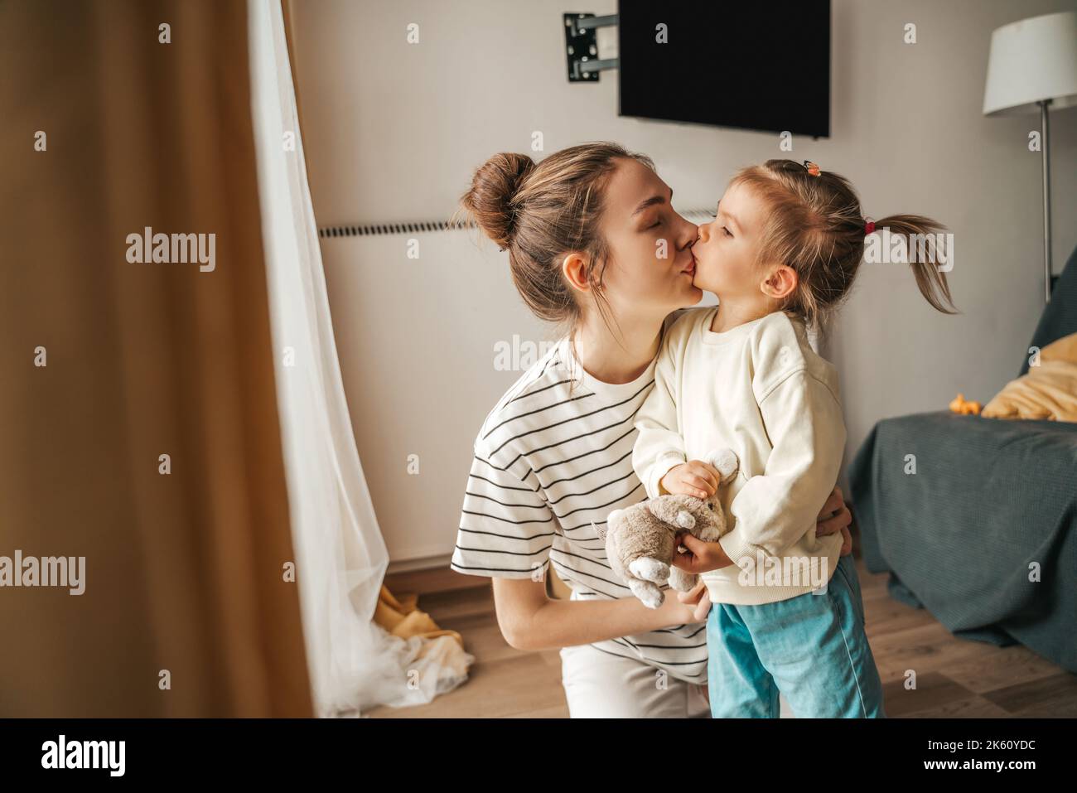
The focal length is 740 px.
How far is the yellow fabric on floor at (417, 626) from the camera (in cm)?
158.0
